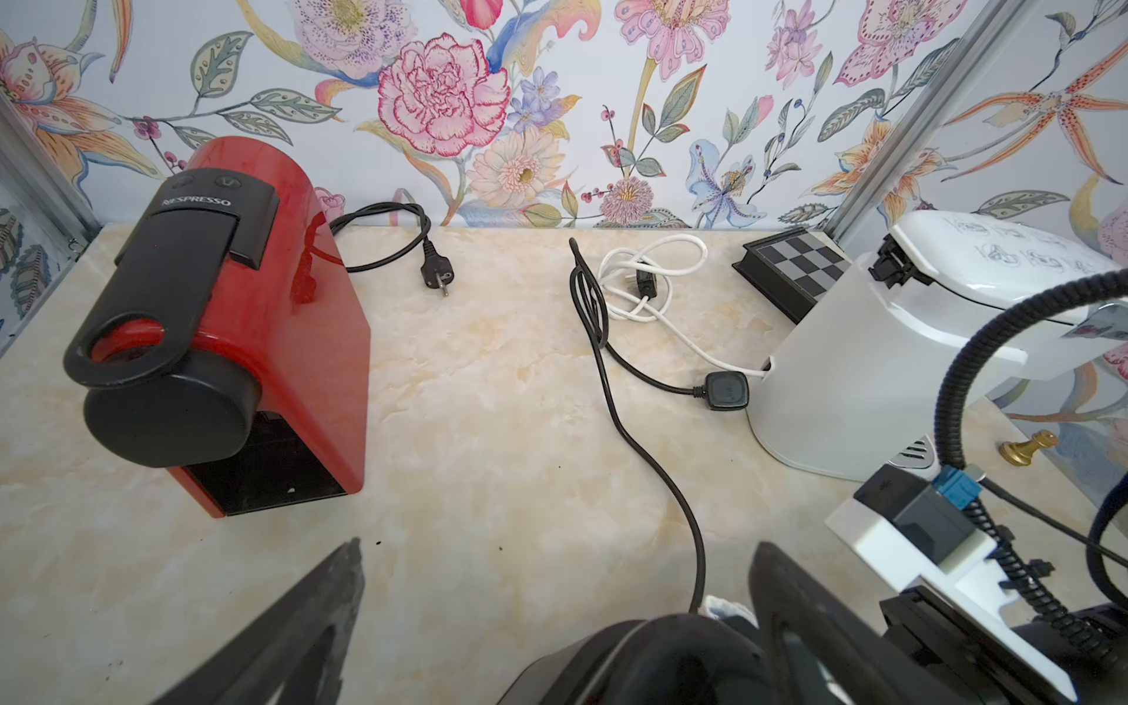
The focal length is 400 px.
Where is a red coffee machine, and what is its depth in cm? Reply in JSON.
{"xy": [217, 356], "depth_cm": 19.1}
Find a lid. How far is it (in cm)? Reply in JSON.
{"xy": [993, 260], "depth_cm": 27.4}
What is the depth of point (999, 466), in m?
0.471
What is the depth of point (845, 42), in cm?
55.6
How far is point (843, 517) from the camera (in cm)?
19.8
